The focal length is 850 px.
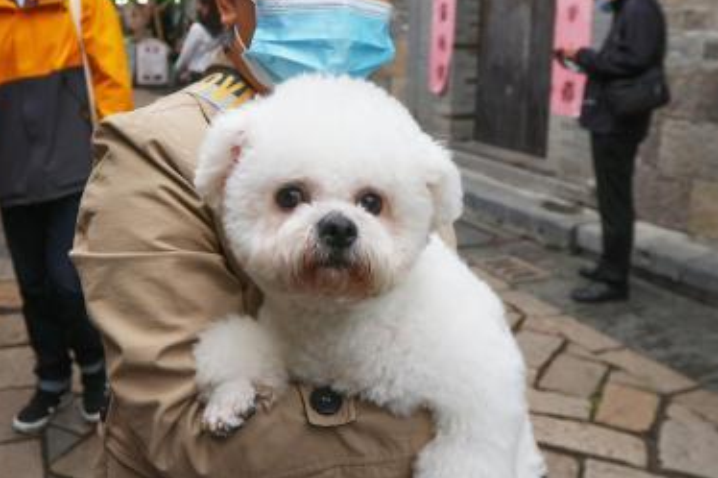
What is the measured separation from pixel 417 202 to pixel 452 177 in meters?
0.08

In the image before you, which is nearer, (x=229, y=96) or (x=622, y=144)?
(x=229, y=96)

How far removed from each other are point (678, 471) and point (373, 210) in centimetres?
293

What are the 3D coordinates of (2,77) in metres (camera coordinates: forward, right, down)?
(3.42, -1.50, -0.68)

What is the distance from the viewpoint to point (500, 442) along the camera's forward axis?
122 centimetres

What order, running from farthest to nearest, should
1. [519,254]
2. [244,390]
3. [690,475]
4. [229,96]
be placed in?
1. [519,254]
2. [690,475]
3. [229,96]
4. [244,390]

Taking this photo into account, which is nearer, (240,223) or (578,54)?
(240,223)

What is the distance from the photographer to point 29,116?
3389 millimetres

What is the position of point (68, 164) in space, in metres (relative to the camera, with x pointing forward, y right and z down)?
(3.37, -1.19, -0.31)

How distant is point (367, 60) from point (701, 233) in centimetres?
541

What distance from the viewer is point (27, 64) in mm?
3411

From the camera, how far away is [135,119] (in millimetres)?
1264

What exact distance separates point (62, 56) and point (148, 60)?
46.7ft

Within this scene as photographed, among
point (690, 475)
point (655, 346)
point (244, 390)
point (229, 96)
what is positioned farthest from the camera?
point (655, 346)

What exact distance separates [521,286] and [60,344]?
338 cm

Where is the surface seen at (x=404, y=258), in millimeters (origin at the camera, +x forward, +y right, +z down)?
(1197, 61, 26)

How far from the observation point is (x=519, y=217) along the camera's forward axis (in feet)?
24.4

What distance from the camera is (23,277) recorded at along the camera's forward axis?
3463mm

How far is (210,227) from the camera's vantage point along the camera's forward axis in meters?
1.24

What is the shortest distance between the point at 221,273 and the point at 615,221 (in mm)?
4799

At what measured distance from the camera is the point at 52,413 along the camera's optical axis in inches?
148

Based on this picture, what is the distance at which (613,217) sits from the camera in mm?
5665

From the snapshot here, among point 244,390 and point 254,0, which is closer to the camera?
point 244,390
